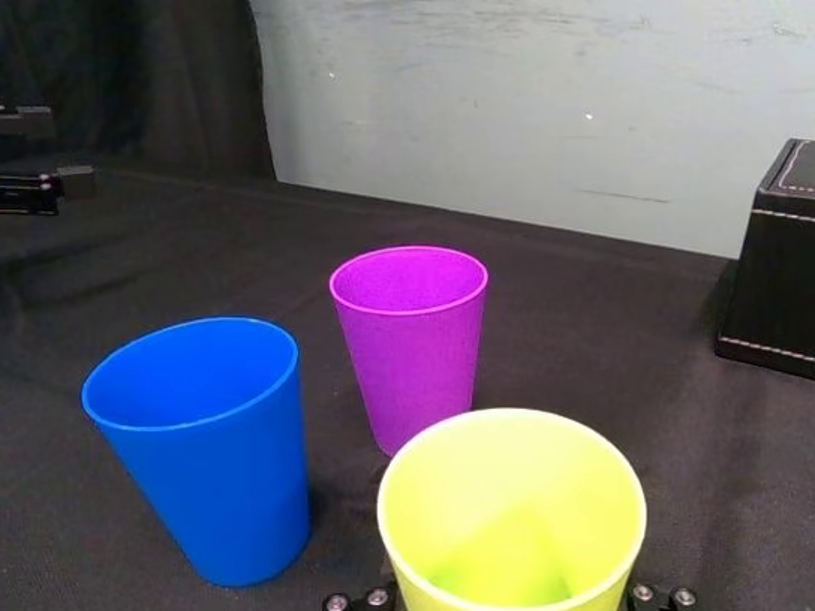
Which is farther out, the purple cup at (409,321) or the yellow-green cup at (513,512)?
the purple cup
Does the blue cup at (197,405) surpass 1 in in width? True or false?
true
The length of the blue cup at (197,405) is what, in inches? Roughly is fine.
4 in
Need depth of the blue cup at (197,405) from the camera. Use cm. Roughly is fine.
22 cm
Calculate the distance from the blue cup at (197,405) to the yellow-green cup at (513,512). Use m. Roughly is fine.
0.13 m
